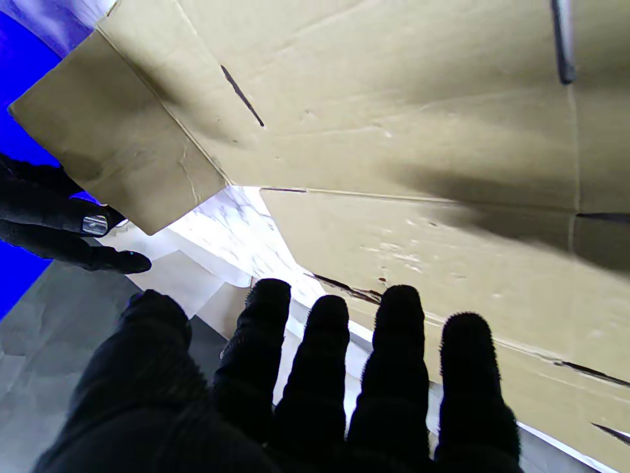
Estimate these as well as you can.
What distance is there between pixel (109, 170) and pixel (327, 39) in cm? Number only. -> 22.1
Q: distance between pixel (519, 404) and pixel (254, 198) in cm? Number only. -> 32.2
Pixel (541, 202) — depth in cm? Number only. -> 15.4
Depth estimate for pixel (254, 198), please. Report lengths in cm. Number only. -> 33.0
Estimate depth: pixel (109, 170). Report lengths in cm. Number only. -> 28.5
